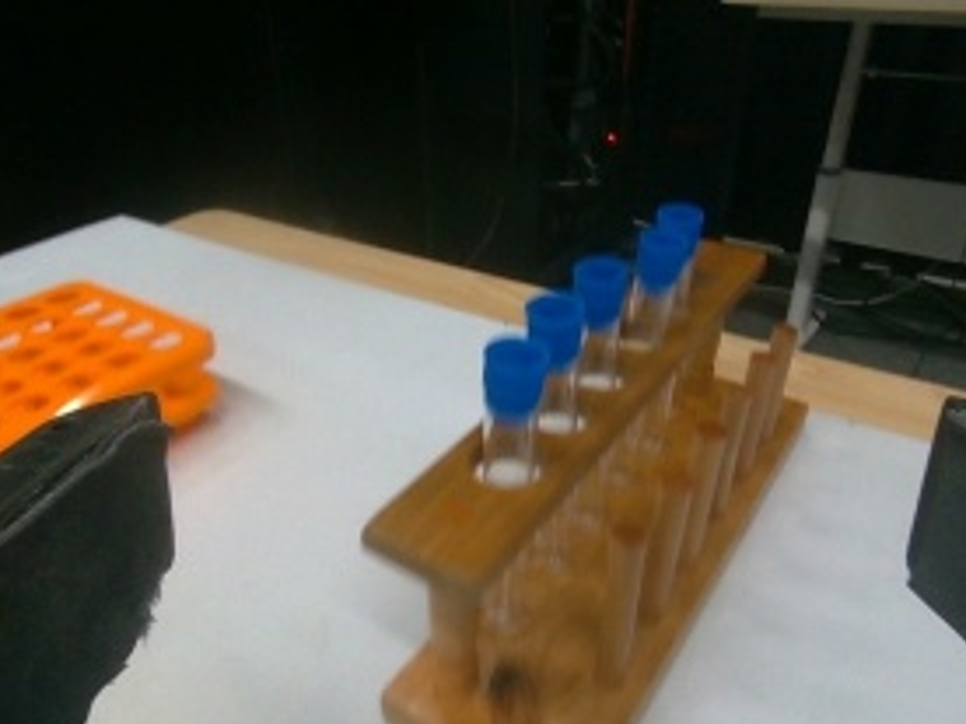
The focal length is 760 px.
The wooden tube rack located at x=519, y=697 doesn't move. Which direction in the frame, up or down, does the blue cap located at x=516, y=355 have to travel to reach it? down
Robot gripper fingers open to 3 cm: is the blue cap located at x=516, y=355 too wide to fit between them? No.
